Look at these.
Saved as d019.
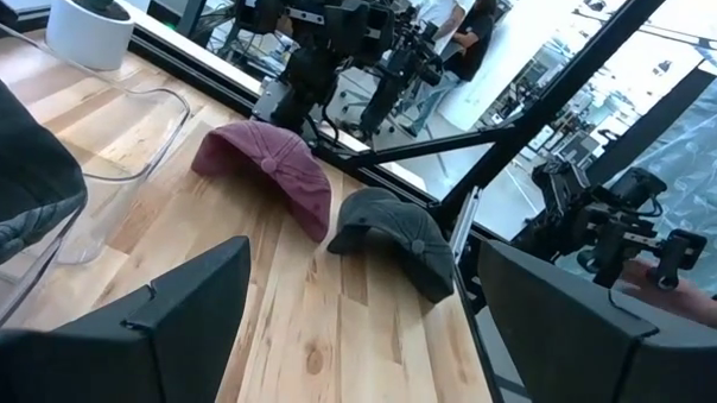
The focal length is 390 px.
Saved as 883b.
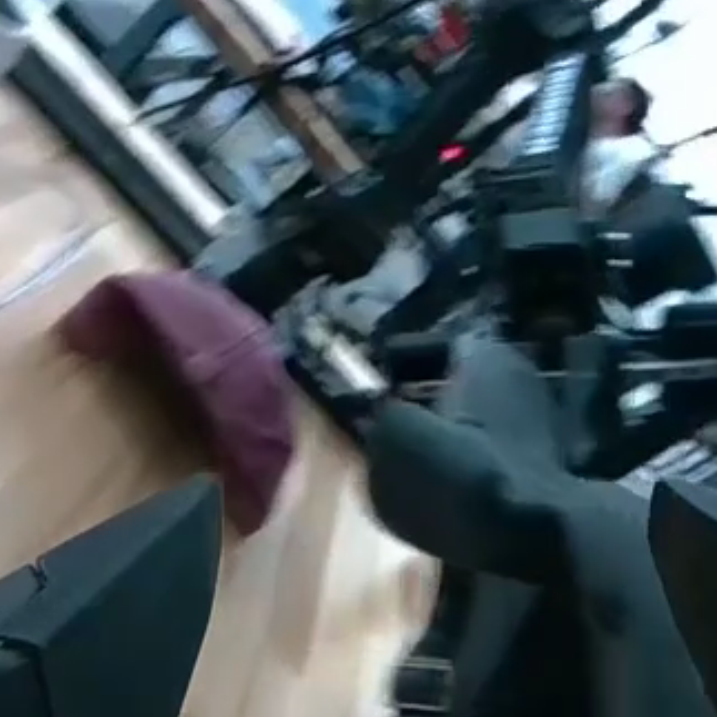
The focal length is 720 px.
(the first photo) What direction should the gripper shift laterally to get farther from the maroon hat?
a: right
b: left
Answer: a
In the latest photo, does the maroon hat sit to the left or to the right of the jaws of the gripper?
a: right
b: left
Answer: b
